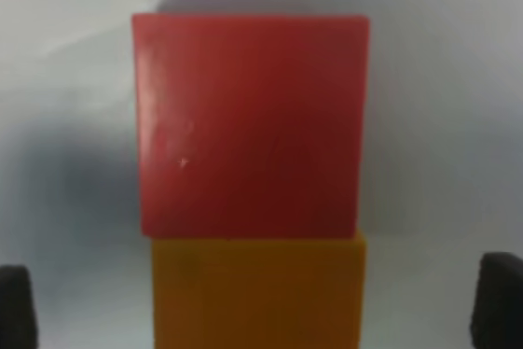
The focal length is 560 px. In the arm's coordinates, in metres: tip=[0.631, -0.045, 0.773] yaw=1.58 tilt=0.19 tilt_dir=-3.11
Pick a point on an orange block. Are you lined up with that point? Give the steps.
Orange block: pixel (256, 301)
Spot straight below the gripper: (246, 295)
Error right in the picture ≈ 0.001 m
Error up in the picture ≈ 0.009 m
Picture right, in the arm's axes = (cos(yaw), sin(yaw)) = (cos(1.58), sin(1.58)) = (-0.009, 1.000)
Picture up, in the arm's axes = (-sin(yaw), cos(yaw)) = (-1.000, -0.009)
Move = error right × picture right + error up × picture up = 0.001 × (-0.009, 1.000) + 0.009 × (-1.000, -0.009) = (-0.009, 0.001) m
New position = tip + move = (0.631, -0.045) + (-0.009, 0.001) = (0.622, -0.044) m
Length of the move = √((-0.009)² + 0.001²) = 0.009 m
Lined up (within 0.02 m)? 0.009 < 0.02, so yes
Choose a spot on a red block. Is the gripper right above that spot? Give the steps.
Red block: pixel (250, 123)
Spot straight below the gripper: (246, 295)
Error right in the picture ≈ 0.000 m
Error up in the picture ≈ 0.040 m
Picture right, in the arm's axes = (cos(yaw), sin(yaw)) = (cos(1.58), sin(1.58)) = (-0.009, 1.000)
Picture up, in the arm's axes = (-sin(yaw), cos(yaw)) = (-1.000, -0.009)
Move = error right × picture right + error up × picture up = 0.000 × (-0.009, 1.000) + 0.040 × (-1.000, -0.009) = (-0.040, 0.000) m
New position = tip + move = (0.631, -0.045) + (-0.040, 0.000) = (0.591, -0.045) m
Length of the move = √((-0.040)² + 0.000²) = 0.040 m
Lined up (within 0.02 m)? 0.040 ≥ 0.02, so no
